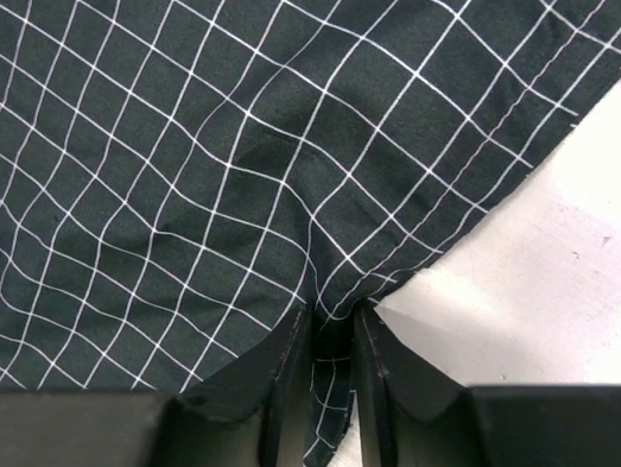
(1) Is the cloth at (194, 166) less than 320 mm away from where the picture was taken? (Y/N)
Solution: Y
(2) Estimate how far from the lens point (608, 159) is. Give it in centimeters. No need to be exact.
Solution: about 12 cm
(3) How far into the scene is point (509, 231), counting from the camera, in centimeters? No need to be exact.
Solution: about 13 cm
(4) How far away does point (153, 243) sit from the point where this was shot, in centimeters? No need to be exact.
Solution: about 16 cm
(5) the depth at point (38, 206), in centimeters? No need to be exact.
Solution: about 17 cm
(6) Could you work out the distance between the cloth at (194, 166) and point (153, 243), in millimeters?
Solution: about 30 mm
